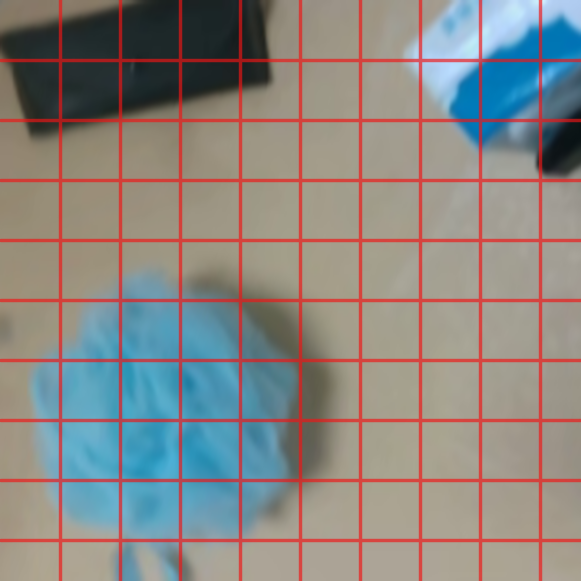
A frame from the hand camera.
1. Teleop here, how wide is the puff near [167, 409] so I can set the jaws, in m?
Something like 0.13 m.
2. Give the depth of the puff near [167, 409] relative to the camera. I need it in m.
I'd say 0.41 m.
